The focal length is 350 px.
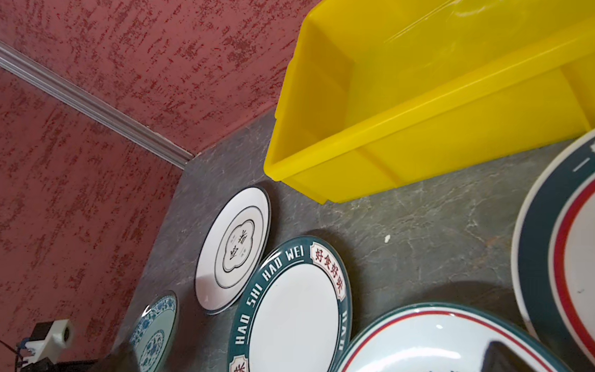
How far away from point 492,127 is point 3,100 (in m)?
0.918

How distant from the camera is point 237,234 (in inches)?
21.53

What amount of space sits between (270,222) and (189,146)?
21.80 inches

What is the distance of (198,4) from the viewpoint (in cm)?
54.1

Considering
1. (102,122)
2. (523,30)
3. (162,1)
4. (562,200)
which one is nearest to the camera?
(562,200)

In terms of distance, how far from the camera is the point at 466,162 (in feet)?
0.955

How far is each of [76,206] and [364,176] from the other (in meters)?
0.727

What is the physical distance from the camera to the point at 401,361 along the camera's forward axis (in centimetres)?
26.2

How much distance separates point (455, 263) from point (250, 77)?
0.506m

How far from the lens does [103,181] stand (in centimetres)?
84.5

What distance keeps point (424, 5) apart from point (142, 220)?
2.540 ft

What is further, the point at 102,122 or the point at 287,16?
the point at 102,122

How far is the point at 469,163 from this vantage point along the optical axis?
0.960 ft

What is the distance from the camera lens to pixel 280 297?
40.4cm

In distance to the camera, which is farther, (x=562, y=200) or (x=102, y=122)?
(x=102, y=122)

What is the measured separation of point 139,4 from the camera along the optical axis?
56.4 centimetres

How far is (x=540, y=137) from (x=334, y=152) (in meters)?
0.153

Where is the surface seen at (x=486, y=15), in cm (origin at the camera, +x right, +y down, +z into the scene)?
(19.5, -16.3, 34.9)

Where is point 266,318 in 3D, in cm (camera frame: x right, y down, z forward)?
(-3.5, 14.1, 40.7)

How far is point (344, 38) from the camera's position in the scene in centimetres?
47.3

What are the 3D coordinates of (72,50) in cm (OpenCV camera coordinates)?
(-45.6, -25.6, 70.4)

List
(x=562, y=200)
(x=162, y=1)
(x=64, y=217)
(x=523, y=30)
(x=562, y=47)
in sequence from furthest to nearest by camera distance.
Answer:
(x=64, y=217), (x=162, y=1), (x=523, y=30), (x=562, y=200), (x=562, y=47)

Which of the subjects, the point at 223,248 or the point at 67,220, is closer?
the point at 223,248
